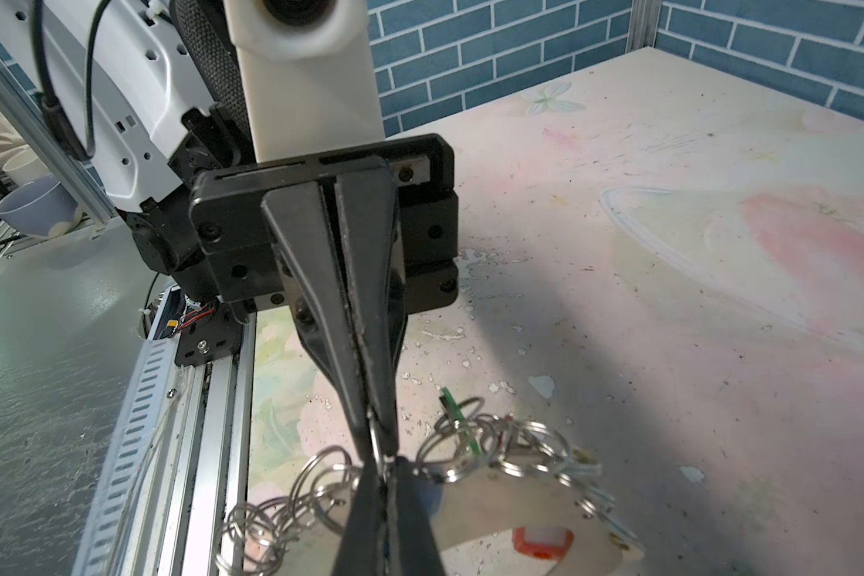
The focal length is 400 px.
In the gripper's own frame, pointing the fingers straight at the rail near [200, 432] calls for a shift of 16.7 centimeters to the left and 22.0 centimeters down.
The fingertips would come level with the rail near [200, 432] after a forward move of 19.9 centimeters.
